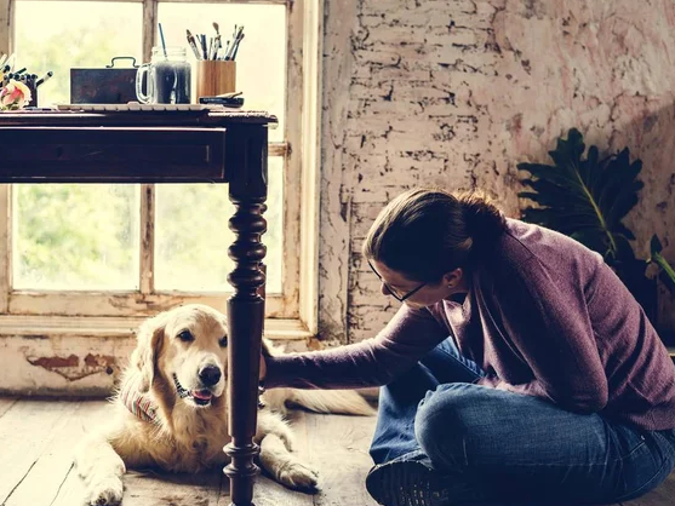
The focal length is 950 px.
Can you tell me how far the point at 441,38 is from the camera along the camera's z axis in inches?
123

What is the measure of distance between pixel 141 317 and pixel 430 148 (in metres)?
1.14

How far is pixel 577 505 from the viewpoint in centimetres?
221

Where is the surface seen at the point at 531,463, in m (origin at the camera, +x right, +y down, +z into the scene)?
(0.43, 0.47, 2.12)

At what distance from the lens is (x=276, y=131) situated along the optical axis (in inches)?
130

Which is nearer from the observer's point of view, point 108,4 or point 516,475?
point 516,475

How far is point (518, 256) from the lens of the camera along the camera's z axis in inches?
79.6

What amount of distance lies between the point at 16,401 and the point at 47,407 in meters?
0.13

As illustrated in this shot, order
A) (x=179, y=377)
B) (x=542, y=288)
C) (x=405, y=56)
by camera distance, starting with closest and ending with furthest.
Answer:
(x=542, y=288), (x=179, y=377), (x=405, y=56)

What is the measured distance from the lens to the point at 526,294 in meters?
2.00

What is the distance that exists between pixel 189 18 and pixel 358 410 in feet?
4.71

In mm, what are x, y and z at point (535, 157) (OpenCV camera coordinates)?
(653, -315, 3152)

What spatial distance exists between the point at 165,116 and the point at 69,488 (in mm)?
950

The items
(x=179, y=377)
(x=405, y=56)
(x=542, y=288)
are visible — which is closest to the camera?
(x=542, y=288)

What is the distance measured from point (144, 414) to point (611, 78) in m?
1.84

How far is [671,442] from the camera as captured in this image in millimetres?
2227

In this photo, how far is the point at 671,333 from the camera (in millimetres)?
3175

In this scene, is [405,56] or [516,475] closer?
[516,475]

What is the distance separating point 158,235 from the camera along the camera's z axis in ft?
10.7

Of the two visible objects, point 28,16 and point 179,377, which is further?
point 28,16

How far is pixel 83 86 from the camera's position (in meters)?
2.33

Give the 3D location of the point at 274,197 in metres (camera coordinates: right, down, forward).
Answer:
(-0.22, -0.19, 3.32)

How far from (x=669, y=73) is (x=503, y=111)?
1.83 feet
